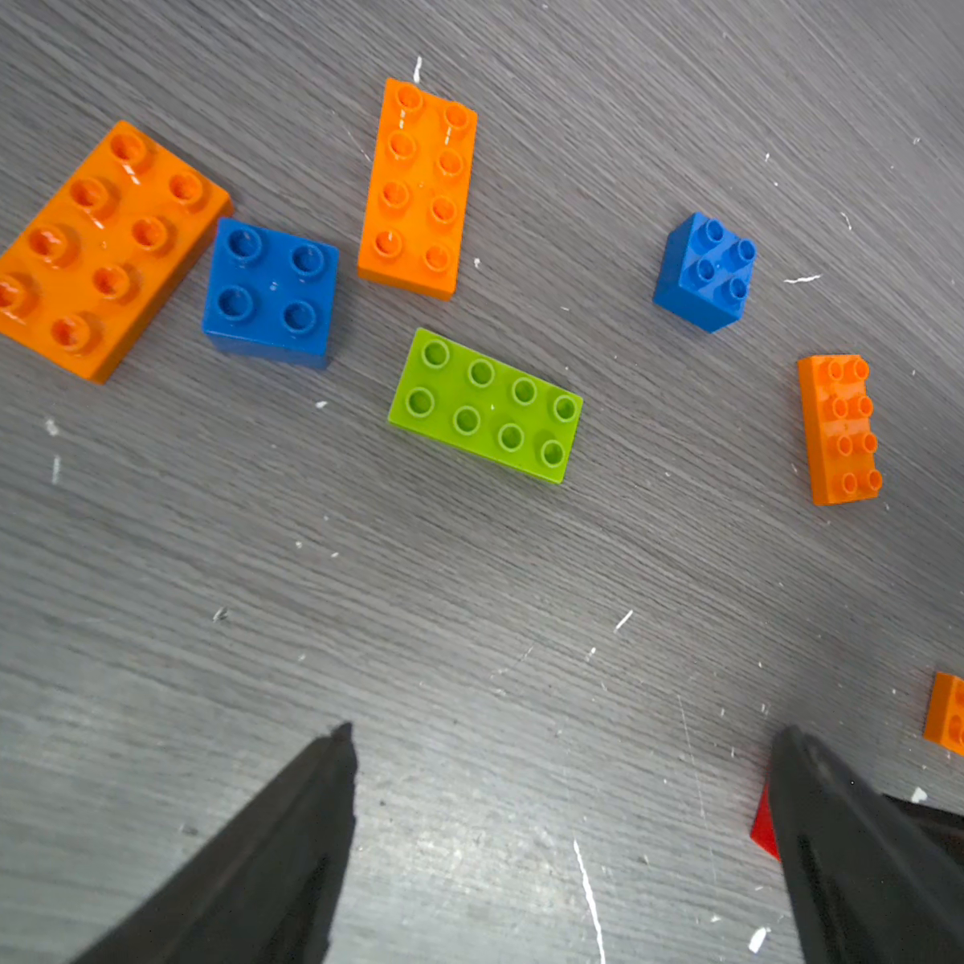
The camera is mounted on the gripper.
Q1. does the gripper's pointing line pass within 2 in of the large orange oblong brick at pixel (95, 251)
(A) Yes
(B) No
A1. B

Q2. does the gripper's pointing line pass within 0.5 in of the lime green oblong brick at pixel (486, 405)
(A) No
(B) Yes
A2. A

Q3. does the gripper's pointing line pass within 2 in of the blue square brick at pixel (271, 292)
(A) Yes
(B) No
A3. B

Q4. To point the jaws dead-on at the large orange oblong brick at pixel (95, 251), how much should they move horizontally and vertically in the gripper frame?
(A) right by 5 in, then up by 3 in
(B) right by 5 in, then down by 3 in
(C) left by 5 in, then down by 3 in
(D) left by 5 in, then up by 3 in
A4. D

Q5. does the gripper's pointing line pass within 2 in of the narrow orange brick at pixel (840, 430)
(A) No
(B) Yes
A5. A

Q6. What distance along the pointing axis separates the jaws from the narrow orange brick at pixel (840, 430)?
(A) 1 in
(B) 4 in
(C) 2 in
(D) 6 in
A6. D

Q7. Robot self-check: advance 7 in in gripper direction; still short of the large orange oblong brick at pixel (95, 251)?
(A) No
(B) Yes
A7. A

